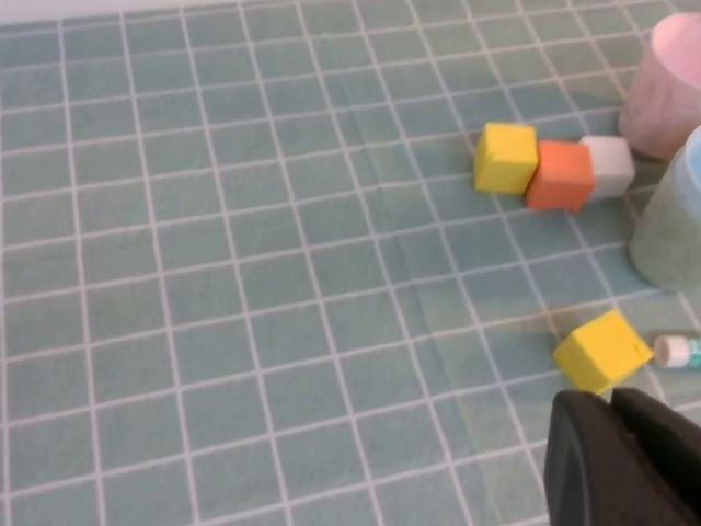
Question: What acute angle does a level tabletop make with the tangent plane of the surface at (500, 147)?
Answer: 1°

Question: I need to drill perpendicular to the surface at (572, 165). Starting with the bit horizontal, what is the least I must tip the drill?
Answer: 89°

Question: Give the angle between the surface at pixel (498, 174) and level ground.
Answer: 90°

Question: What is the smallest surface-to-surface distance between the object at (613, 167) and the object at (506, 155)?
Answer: 1.4 in

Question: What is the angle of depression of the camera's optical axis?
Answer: 59°

